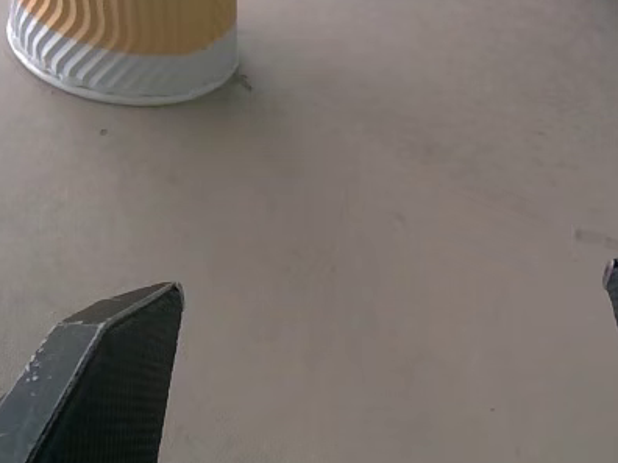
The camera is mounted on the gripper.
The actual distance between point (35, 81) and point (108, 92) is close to 2.2 cm.
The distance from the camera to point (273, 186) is 18.5 cm.
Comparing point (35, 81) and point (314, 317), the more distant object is point (35, 81).
